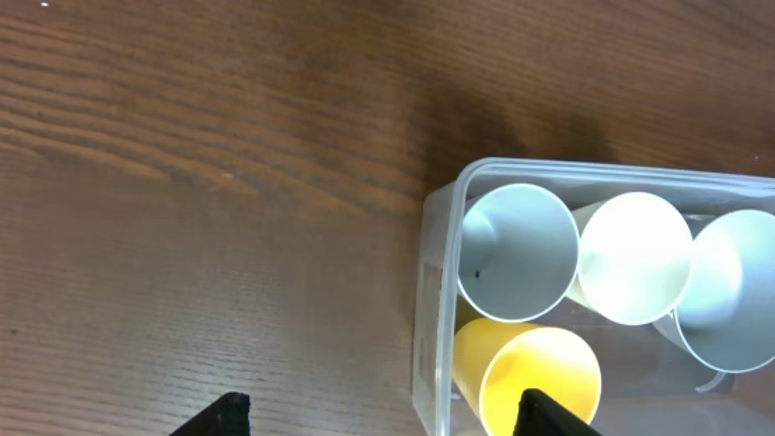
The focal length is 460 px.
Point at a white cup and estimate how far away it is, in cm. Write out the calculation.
Position in the image: (636, 243)
Endpoints: (627, 324), (636, 193)
Size in pixels = sqrt((636 - 627)**2 + (324 - 193)**2) = 131 px
Actual size ~ 7.8 cm
Depth = focal length * actual size / size in pixels = 460 * 7.8 / 131 = 27.4 cm
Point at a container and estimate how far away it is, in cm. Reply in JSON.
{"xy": [721, 432], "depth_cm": 36.0}
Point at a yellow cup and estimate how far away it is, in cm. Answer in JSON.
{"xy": [524, 362], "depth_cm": 31.7}
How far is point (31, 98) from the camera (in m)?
0.282
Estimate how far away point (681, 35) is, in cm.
36.6
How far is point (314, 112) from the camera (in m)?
0.316
